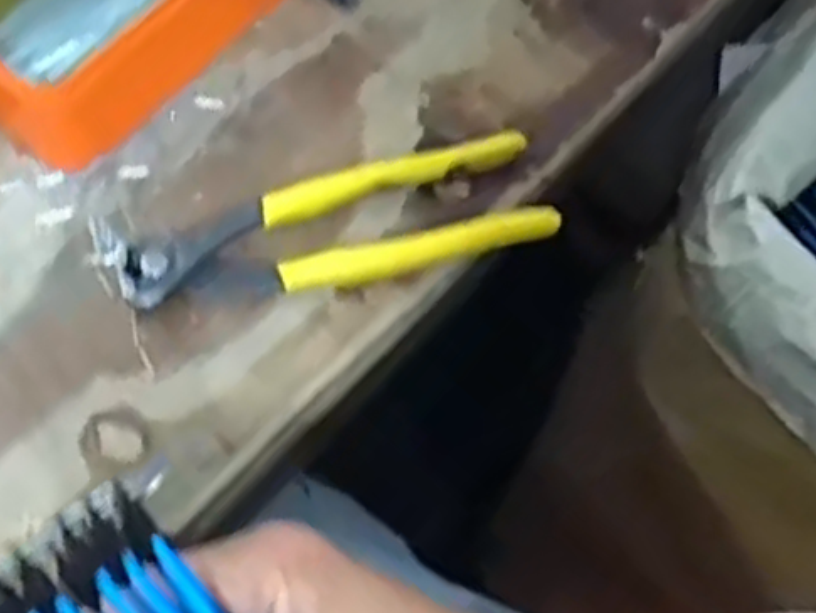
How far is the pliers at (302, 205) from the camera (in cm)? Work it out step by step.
Opposite edges: (134, 308), (543, 207)
Actual size across the view ~ 16.1 cm
Size in pixels = sqrt((543 - 134)**2 + (308 - 207)**2) = 421 px
Focal length ~ 1090 px
Distance from the camera = focal length * actual size / size in pixels = 1090 * 16.1 / 421 = 41.7 cm
